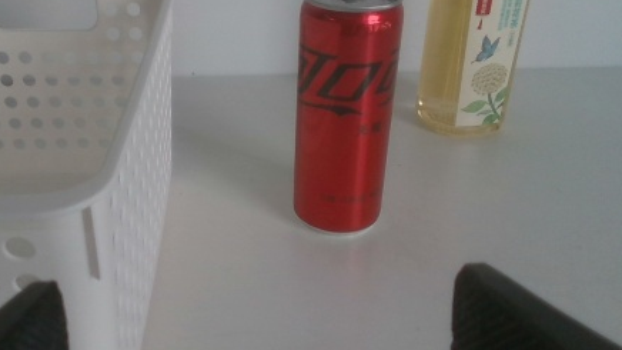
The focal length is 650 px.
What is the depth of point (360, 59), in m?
0.335
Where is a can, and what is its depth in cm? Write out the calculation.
Pixel: (348, 103)
Edges: (297, 103), (392, 107)
Size in pixels = sqrt((392 - 297)**2 + (107 - 103)**2) = 95 px
Real size ~ 5.2 cm
Distance = focal length * real size / size in pixels = 650 * 5.2 / 95 = 35.6 cm
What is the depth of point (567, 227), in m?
0.406
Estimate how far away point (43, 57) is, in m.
0.432
